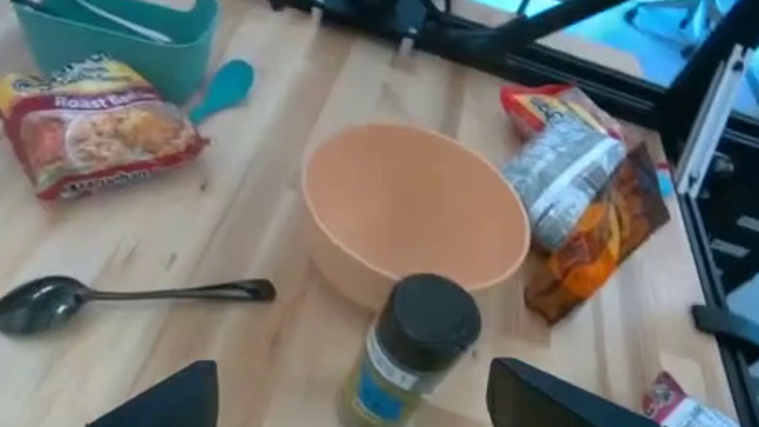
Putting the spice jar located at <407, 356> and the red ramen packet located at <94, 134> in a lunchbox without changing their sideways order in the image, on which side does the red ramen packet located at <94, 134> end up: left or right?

left

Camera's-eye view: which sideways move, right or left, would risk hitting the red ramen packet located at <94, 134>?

left

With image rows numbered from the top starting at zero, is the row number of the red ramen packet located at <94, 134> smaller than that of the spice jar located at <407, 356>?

yes

